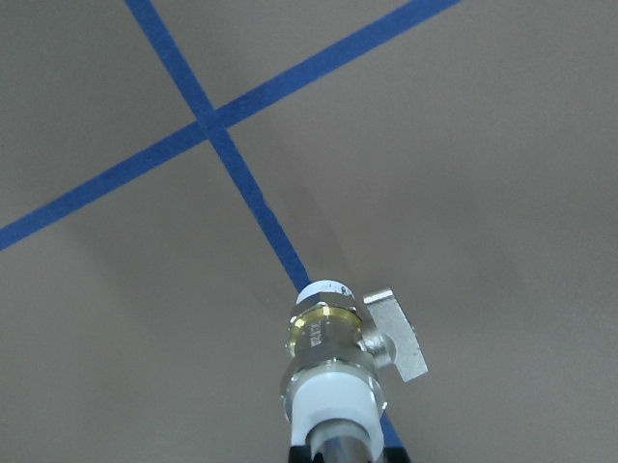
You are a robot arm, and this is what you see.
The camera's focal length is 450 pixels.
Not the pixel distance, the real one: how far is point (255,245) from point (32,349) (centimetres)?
14.9 centimetres
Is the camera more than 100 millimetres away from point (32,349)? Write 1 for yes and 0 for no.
1
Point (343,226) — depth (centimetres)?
22.4 centimetres
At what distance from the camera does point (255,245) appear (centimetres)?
22.9 centimetres
